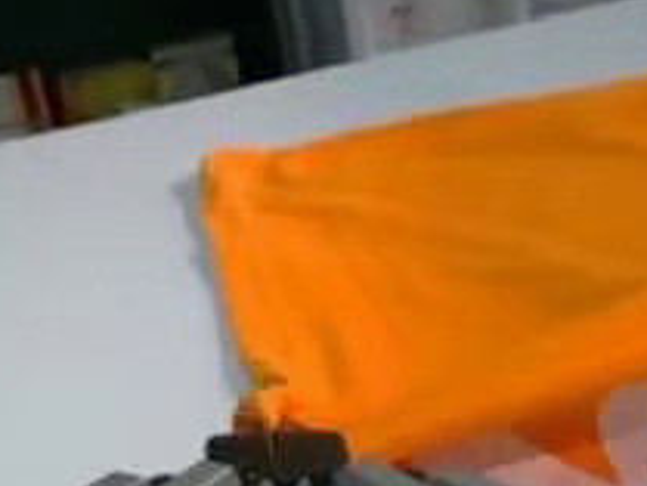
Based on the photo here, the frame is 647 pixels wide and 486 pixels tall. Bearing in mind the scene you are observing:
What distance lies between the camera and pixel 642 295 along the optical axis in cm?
31.2

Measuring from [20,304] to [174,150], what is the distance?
160 millimetres

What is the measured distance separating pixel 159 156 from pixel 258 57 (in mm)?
1357

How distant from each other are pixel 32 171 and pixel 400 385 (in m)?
0.313

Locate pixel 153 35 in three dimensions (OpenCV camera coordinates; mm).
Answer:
(-314, -379, 1828)

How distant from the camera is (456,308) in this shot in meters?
0.342

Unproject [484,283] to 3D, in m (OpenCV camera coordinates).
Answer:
(0.053, 0.013, 0.354)

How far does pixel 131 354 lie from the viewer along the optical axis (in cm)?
35.3

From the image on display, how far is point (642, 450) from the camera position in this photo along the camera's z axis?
0.875 feet

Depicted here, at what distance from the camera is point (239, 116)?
1.862ft

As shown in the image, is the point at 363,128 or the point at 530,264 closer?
the point at 530,264

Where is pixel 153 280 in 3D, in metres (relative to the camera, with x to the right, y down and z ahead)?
(-0.069, 0.015, 0.403)

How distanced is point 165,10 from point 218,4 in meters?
0.096

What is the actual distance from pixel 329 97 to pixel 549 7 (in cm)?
152.5

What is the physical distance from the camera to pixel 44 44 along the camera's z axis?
5.891 ft

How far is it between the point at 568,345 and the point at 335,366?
0.236 feet

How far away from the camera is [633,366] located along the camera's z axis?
0.277 m

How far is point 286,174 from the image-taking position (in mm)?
466

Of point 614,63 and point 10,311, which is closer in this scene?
point 10,311

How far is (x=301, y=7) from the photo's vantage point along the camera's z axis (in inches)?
68.58
